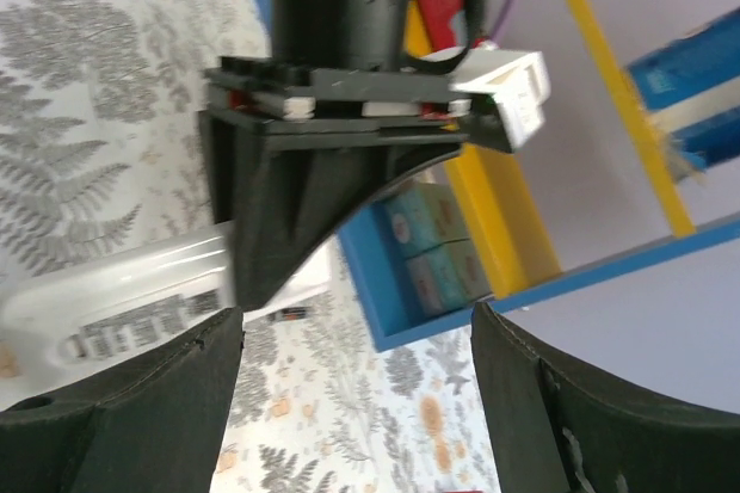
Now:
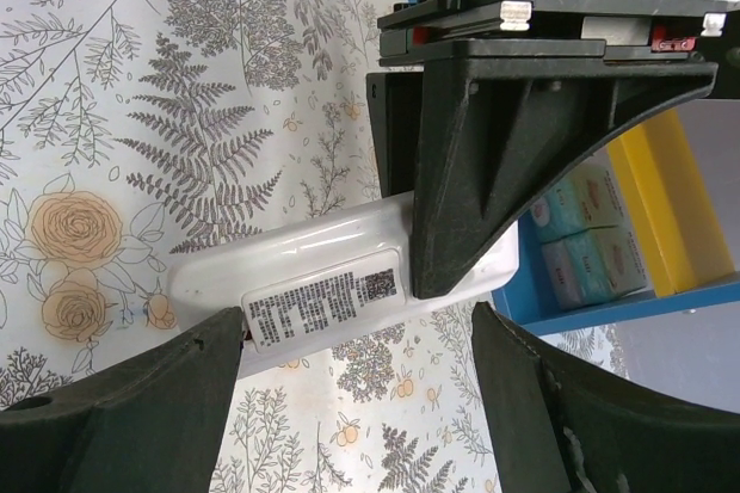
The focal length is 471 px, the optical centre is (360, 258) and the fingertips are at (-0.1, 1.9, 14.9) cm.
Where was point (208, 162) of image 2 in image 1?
[56, 199]
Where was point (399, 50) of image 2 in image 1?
[221, 105]
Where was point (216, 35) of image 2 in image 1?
[60, 68]
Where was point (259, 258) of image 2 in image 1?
[94, 284]
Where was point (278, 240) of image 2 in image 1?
[112, 267]
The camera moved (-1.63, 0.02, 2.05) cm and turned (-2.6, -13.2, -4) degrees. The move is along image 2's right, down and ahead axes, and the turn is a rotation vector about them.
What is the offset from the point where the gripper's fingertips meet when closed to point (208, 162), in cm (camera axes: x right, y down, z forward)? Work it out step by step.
In image 1: (56, 199)
Lens distortion: small, but the parallax is too slight for a reliable depth
Depth ~ 28.2 cm
Right of the camera = (x - centre x) * depth / focal length = (208 - 360) * 28.2 / 471 = -9.1 cm
Down from the camera = (y - centre y) * depth / focal length = (162 - 258) * 28.2 / 471 = -5.7 cm
From the fingertips = (right, down, depth) - fingertips = (-9.1, -5.7, 28.2) - (-0.1, 1.9, 14.9) = (-9.0, -7.6, 13.3) cm
Between the fingers? no
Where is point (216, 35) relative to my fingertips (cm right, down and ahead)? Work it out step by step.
In image 1: (60, 68)
Lens distortion: small
With the camera's turn undone = (60, 68) rotated by (2.6, 13.2, 4) degrees = (204, 49)
Disparity in y = 49 - 35 = 14 px
Pixels from centre = 49 - 258 = -209 px
Depth = (focal length * move down - pixels from centre * move ahead) / disparity = (471 * 0.02 - (-209) * 2.05) / 14 = (9.42 - (-428.45)) / 14 = 437.87 / 14 = 31.3 cm
Right of the camera ~ -9.7 cm
Down from the camera ~ -15.0 cm
From the fingertips = (right, down, depth) - fingertips = (-9.7, -15.0, 31.3) - (-0.1, 1.9, 14.9) = (-9.6, -16.9, 16.4) cm
Between the fingers? no
